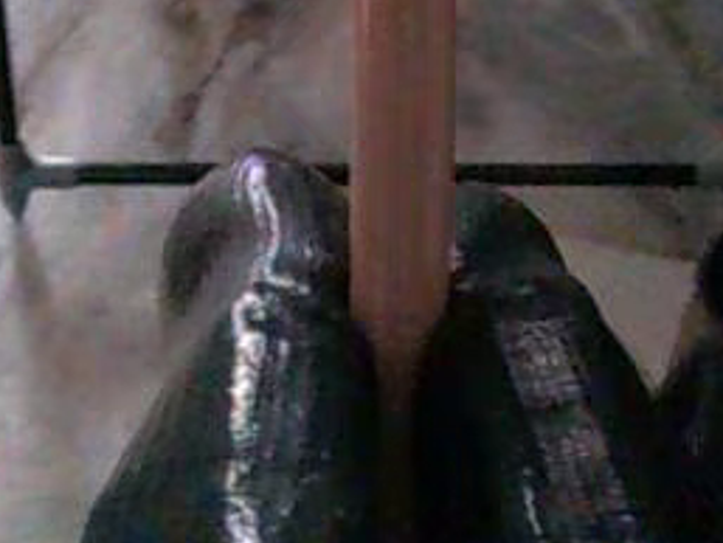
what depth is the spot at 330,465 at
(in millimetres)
62 millimetres

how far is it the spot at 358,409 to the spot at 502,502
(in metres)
0.010 metres

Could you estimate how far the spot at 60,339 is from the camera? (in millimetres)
781 millimetres

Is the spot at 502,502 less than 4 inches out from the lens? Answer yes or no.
yes

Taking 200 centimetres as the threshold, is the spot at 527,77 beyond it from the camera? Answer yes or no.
no

